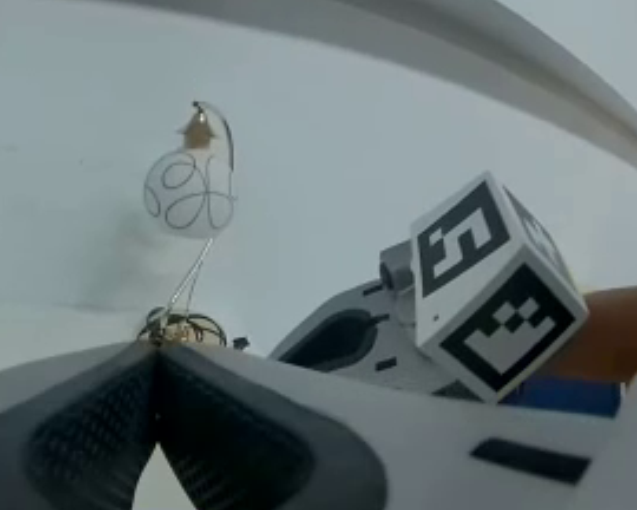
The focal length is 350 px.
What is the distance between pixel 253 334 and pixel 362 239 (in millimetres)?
320

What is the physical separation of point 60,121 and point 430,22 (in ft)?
2.753

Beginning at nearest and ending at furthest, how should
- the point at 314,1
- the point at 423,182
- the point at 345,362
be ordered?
the point at 345,362, the point at 314,1, the point at 423,182

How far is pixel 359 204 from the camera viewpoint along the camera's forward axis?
2.702 feet

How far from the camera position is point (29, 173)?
0.457 m

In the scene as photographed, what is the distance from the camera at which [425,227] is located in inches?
8.94

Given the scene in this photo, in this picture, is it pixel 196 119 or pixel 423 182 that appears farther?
pixel 423 182

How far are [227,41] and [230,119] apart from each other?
14.5 centimetres

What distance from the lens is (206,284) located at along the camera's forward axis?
2.320ft

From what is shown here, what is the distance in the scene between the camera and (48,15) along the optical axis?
376 millimetres

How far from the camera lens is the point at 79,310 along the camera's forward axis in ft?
1.924

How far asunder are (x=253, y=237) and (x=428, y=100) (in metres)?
0.517

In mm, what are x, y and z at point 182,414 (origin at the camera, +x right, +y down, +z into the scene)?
(-34, 47, 96)

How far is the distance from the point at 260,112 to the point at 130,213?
1.026 feet

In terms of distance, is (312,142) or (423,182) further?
(423,182)

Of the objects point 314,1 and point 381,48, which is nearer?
point 314,1

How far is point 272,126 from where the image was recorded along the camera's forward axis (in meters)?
0.657

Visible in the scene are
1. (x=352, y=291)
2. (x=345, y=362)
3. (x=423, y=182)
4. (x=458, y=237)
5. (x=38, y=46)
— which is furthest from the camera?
(x=423, y=182)

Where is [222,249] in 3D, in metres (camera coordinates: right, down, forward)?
(-0.183, -0.008, 0.696)

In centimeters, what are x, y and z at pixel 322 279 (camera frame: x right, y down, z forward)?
(0.9, 5.5, 84.6)

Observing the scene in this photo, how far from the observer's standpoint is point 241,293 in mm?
756

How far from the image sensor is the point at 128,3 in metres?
0.440

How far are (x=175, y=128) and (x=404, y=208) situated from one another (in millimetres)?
568
